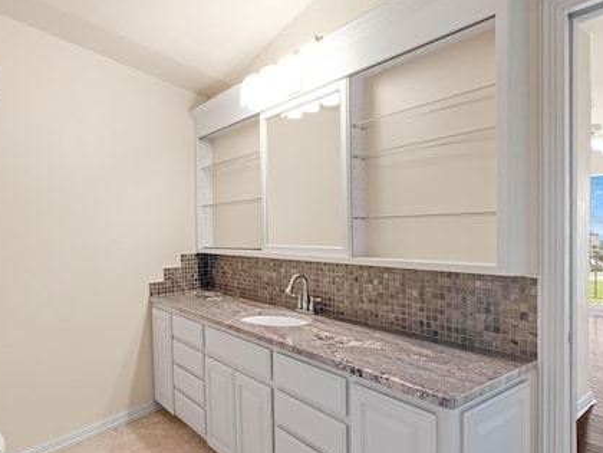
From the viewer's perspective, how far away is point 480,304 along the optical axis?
66.7 inches

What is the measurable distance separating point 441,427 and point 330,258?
3.52 feet

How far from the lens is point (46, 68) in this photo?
8.33 ft

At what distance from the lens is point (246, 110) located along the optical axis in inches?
107

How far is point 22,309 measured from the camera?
2.38 metres

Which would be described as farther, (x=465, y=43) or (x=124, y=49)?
(x=124, y=49)

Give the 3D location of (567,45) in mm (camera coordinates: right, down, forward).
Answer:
(941, -633, 1508)

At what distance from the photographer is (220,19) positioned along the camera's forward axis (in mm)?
2557

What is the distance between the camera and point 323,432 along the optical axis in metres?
1.57

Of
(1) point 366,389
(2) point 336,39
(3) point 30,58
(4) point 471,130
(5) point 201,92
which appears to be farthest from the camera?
(5) point 201,92

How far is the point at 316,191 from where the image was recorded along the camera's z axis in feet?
7.72

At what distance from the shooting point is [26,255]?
94.9 inches

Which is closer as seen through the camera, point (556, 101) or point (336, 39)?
point (556, 101)

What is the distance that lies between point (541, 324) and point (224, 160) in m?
2.35

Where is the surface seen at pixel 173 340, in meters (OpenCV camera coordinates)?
(-0.87, 0.77, 2.72)

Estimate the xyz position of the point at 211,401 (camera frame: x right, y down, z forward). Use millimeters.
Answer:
(-511, 1001, 2273)

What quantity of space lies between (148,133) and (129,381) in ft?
5.86

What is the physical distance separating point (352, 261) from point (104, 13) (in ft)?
6.44

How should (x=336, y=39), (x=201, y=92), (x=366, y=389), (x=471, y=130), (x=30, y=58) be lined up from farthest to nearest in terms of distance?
(x=201, y=92)
(x=30, y=58)
(x=336, y=39)
(x=471, y=130)
(x=366, y=389)

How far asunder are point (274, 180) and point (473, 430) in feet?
5.82

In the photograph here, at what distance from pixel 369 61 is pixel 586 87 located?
1839 millimetres

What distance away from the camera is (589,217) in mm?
2972
